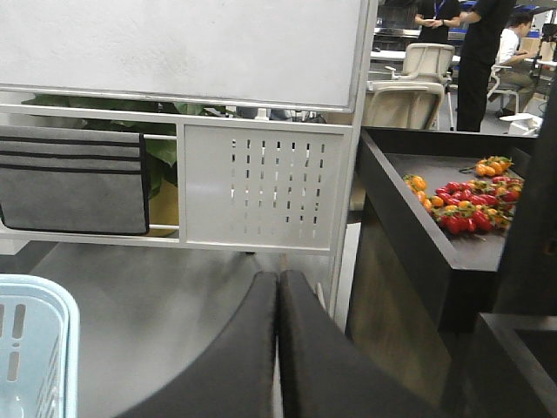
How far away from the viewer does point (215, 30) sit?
102.3 cm

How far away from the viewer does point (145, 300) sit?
161.4 cm

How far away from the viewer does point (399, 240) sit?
75.9 cm

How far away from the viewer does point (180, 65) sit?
104.8 cm

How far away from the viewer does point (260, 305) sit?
9.5 cm

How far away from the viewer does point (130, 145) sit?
110.3 cm

